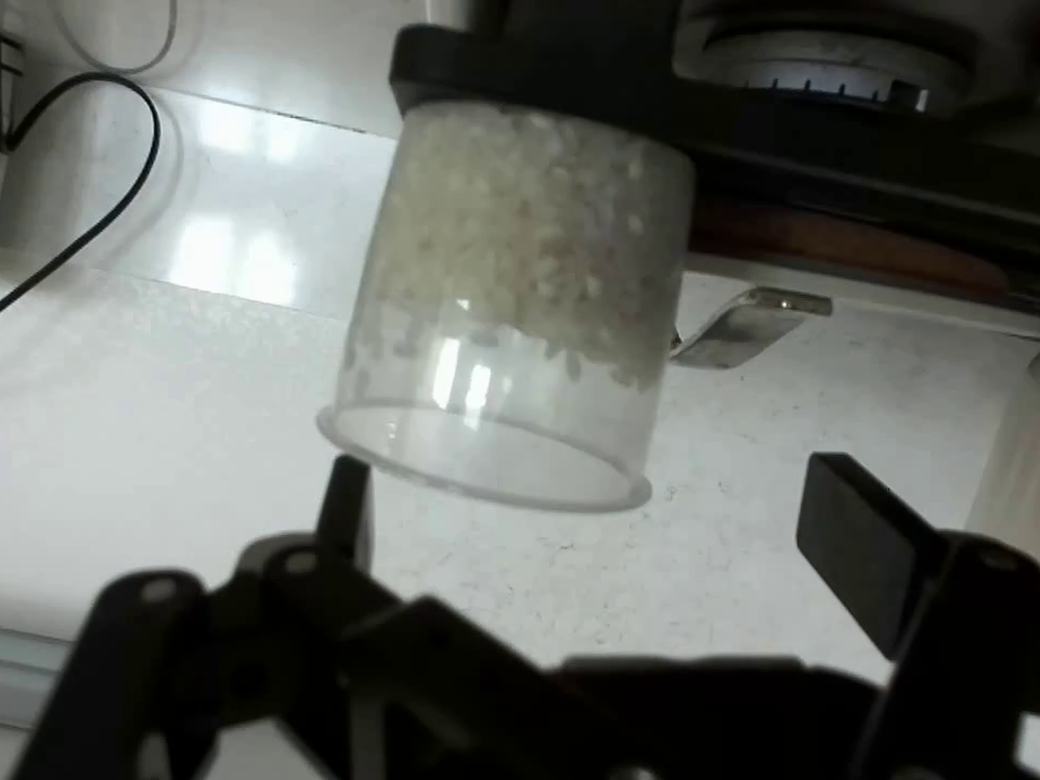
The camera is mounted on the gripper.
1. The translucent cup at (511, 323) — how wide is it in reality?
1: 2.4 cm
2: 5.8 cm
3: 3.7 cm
2: 5.8 cm
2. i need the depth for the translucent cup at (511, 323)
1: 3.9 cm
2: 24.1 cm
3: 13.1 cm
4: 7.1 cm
3: 13.1 cm
